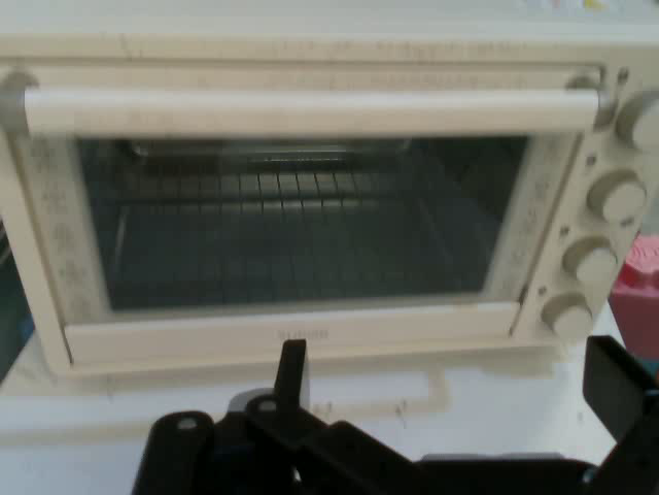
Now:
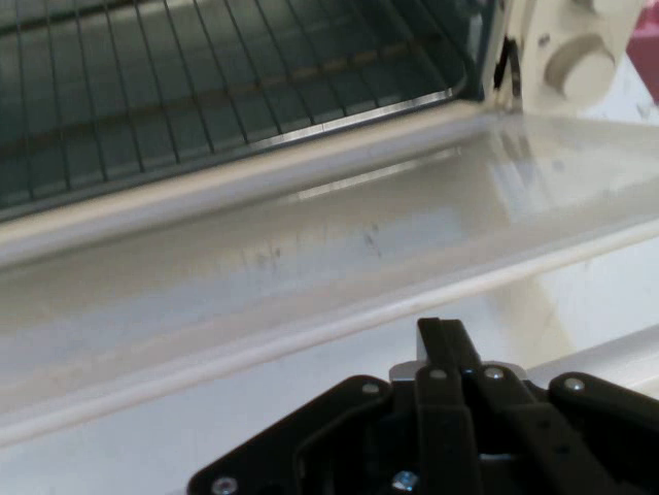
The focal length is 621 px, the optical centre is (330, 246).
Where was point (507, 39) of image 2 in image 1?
[517, 285]
